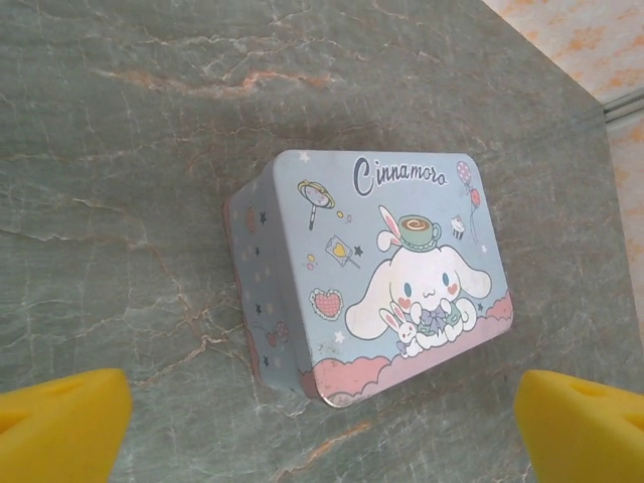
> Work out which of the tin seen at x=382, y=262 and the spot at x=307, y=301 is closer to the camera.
spot at x=307, y=301
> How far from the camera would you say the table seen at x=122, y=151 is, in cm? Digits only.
22.5
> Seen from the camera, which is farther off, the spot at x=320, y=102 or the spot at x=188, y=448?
spot at x=320, y=102
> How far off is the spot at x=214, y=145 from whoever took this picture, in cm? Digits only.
25.8
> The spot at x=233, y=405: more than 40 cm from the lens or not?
No.
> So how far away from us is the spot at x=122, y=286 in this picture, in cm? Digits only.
21.1
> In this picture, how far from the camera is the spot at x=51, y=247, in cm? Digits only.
19.7
